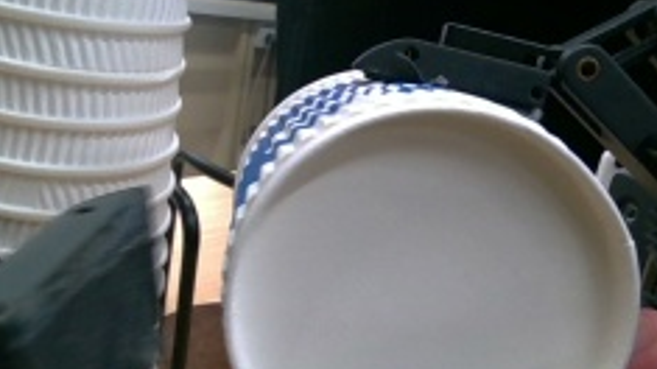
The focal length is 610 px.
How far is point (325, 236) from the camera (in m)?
0.10
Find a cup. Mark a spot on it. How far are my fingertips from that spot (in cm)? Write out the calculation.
Where the fingertips would meet: pixel (417, 218), depth ≈ 11.2 cm
Cup: pixel (431, 275), depth ≈ 10.7 cm
Ahead = object depth - fingertip depth = 10.7 - 11.2 = -0.5 cm
Right of the fingertips ≈ 0.2 cm
Down from the fingertips ≈ 1.0 cm
Straight-line distance = √(ahead² + right² + down²) = √((-0.5)² + 0.2² + 1.0²) = 1.1 cm
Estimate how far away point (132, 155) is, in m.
0.20
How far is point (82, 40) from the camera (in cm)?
17.5
